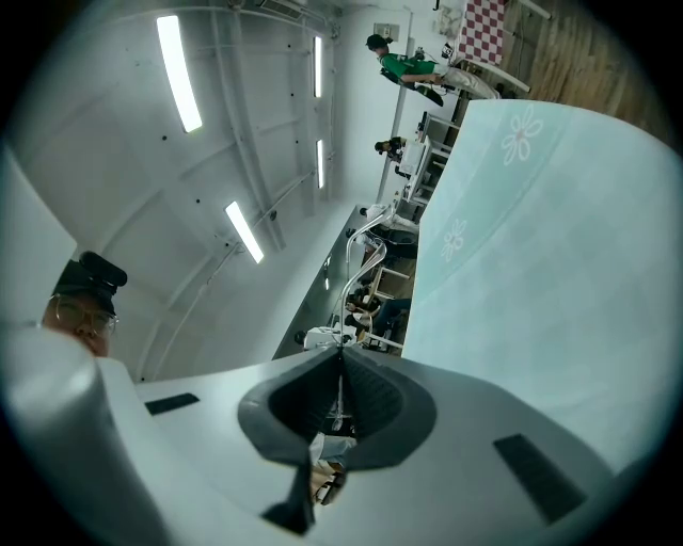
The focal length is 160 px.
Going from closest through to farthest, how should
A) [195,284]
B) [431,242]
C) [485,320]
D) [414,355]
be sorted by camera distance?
[485,320] → [414,355] → [431,242] → [195,284]

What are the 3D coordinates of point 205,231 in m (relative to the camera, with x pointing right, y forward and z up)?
(-2.243, 2.198, 0.654)

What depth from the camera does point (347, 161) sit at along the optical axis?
402.2 cm

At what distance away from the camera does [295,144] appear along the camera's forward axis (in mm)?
3060

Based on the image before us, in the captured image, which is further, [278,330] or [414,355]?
[278,330]

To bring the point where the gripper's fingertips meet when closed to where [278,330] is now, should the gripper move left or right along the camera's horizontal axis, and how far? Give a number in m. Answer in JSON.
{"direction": "left", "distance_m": 1.257}

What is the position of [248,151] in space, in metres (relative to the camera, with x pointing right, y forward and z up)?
(-1.576, 2.176, 2.042)

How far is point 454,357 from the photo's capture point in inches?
11.50

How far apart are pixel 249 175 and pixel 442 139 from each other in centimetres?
402.8

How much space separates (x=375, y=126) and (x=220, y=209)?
148.15 inches

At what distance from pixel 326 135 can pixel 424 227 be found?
4.183 metres

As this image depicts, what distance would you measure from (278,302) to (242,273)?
99.7cm

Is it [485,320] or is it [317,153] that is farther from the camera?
[317,153]

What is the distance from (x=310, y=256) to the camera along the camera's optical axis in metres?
4.004

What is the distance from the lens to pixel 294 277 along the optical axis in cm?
366.8

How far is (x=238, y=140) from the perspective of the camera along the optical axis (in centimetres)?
182.8

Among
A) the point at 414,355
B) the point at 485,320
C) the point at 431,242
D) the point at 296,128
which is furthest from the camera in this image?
the point at 296,128

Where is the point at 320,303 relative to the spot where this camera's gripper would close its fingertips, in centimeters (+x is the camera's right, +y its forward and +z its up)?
(-58.3, 466.4, -91.3)

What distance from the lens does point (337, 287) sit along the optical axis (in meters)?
5.093

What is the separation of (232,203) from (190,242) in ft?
3.623

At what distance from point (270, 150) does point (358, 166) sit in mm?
2428

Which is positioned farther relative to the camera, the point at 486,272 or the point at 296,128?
the point at 296,128

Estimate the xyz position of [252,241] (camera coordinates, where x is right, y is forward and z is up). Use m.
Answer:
(-1.385, 2.349, 0.468)

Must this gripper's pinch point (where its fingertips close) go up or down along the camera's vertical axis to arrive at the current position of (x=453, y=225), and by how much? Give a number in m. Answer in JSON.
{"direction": "up", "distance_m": 0.218}

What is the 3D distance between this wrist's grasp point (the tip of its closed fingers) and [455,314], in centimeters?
39.1

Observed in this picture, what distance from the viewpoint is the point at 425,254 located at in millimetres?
736

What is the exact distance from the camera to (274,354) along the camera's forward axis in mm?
2831
